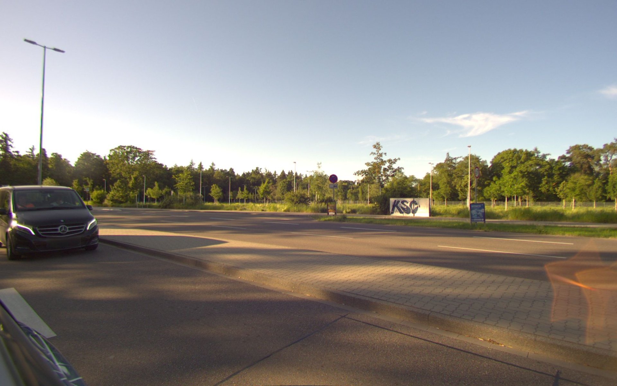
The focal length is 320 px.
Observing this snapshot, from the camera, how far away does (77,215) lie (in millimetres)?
9148

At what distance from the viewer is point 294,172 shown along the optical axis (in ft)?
195

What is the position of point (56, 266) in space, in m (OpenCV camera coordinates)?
(-5.48, 1.61, 7.11)

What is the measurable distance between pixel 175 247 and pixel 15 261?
369 cm

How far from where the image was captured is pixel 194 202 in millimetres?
46597

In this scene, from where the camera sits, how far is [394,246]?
946cm

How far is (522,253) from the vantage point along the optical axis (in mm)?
8182

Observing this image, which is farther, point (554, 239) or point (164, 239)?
point (554, 239)

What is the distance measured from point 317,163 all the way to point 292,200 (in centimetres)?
2270

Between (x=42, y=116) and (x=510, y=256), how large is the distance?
2908 cm

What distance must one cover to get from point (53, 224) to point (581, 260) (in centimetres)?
1289

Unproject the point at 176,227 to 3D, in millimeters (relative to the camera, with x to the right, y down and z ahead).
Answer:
(-6746, 1829, 17074)

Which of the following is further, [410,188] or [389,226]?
[410,188]

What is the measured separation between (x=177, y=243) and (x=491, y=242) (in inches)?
384

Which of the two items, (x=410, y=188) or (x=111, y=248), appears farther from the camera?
(x=410, y=188)

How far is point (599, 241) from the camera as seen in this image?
1087cm

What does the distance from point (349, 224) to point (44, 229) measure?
14.2 m

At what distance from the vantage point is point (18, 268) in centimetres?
703

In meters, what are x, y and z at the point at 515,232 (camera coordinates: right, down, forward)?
(9.27, 1.73, 14.01)

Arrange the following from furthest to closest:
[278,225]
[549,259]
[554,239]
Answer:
1. [278,225]
2. [554,239]
3. [549,259]

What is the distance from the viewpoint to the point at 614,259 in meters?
7.32

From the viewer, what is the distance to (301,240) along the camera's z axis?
1090 centimetres

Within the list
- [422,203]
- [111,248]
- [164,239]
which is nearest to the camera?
[111,248]
